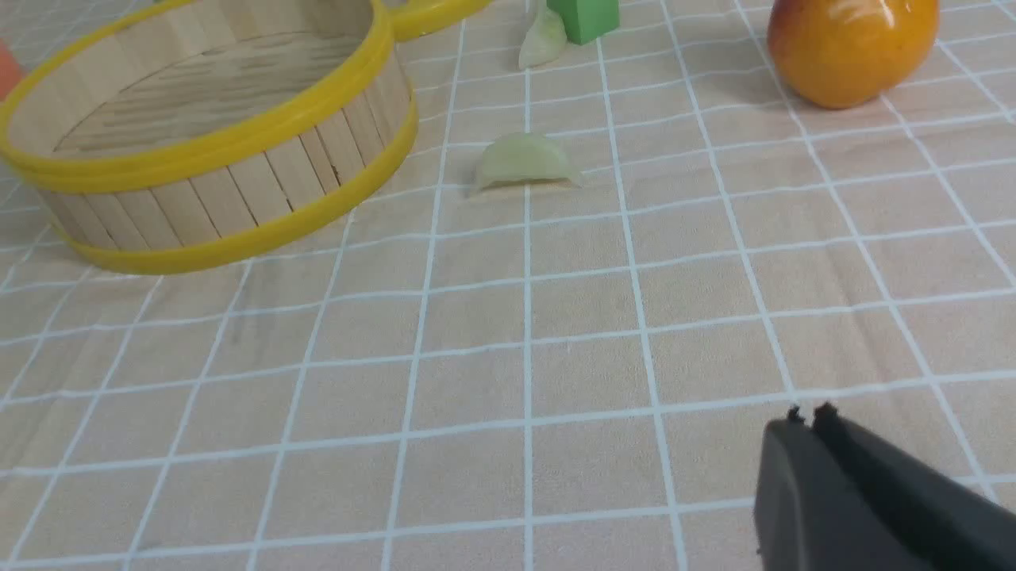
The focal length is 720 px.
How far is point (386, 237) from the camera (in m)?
0.377
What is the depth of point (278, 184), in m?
0.369
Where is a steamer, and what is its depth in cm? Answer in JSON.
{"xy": [206, 143], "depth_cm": 34.3}
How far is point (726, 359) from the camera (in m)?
0.282
